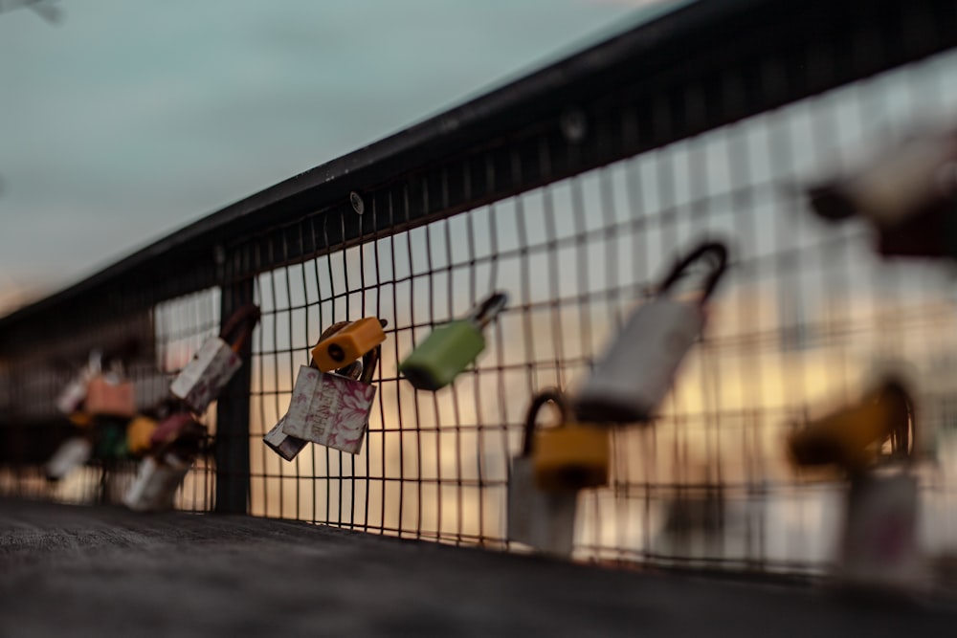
<question>How wide is the pink floral padlock at (328, 407), so I know how far to open the claw? Tell me briefly.</question>
<answer>Somewhere near 1.9 in.</answer>
<question>Length of the padlock at (649, 349) (longest side)? Tell me briefly.</question>
<answer>3.1 in end to end.</answer>
<question>Camera-to-padlock at (649, 349) range? Answer in a sentence.</question>
<answer>It's 22.8 in away.</answer>
<question>How far would I have to move to get from the green padlock at (451, 347) to the yellow padlock at (857, 430) in a straight line? Tell me briefly.</question>
<answer>Straight line: 7.8 in.</answer>
